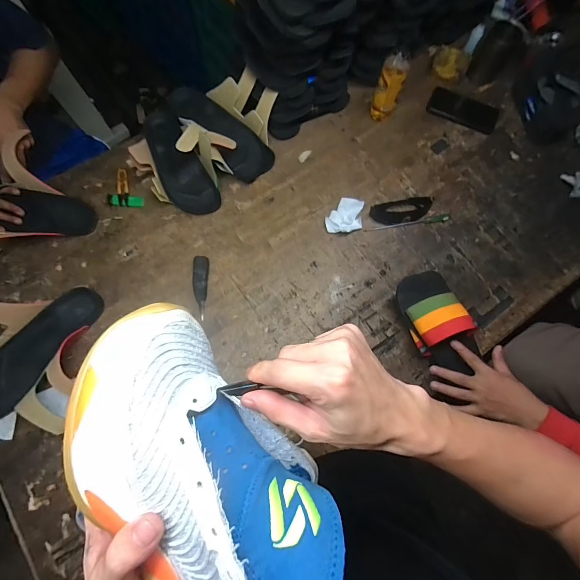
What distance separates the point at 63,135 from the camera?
903 millimetres

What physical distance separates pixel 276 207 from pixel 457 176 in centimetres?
43.5

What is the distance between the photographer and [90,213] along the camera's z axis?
27.76 inches

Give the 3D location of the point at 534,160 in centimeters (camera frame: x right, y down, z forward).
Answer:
(59.6, -31.6, 78.6)

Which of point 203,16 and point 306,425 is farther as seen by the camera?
point 203,16

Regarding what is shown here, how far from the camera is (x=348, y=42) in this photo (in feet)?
2.20

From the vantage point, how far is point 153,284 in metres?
0.68

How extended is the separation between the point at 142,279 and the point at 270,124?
44.8 cm

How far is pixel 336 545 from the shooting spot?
0.670 feet

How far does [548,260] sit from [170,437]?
33.20 inches

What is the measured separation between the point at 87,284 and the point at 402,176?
74.5 cm

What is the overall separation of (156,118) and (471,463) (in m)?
0.87

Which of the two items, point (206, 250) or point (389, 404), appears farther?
point (206, 250)

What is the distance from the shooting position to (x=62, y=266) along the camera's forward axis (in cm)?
68.2

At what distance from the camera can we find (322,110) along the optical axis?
777 mm

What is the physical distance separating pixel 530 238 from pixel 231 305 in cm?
68.9

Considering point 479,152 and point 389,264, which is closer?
point 389,264

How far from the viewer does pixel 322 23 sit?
0.54 metres

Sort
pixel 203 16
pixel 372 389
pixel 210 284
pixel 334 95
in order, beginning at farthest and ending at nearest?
pixel 203 16, pixel 334 95, pixel 210 284, pixel 372 389

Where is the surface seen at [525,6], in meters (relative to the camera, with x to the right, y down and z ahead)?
(0.654, -0.789, 0.895)

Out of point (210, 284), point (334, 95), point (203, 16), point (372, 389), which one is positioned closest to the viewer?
point (372, 389)

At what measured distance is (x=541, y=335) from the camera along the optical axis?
75.4 centimetres

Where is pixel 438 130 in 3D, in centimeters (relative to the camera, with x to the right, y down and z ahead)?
(37.3, -40.2, 81.1)
